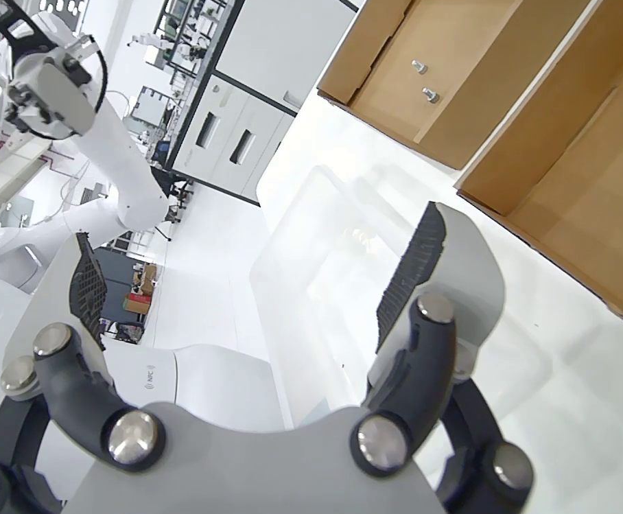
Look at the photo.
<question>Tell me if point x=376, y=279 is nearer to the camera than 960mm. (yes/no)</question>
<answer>Yes</answer>
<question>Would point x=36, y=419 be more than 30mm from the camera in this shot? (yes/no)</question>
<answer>Yes</answer>
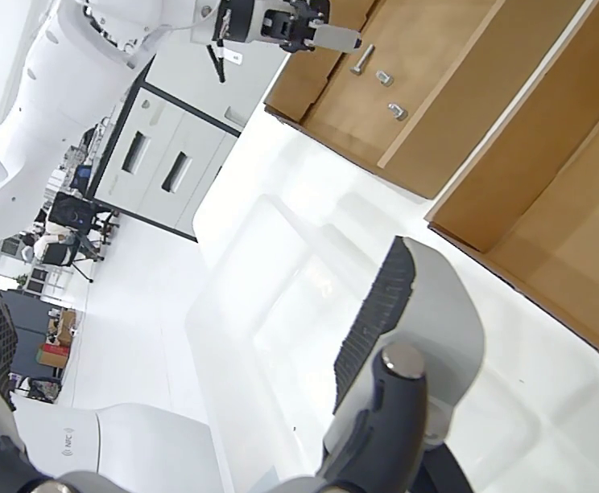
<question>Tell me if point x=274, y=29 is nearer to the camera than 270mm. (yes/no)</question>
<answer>No</answer>
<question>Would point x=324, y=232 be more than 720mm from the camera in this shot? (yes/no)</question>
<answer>No</answer>
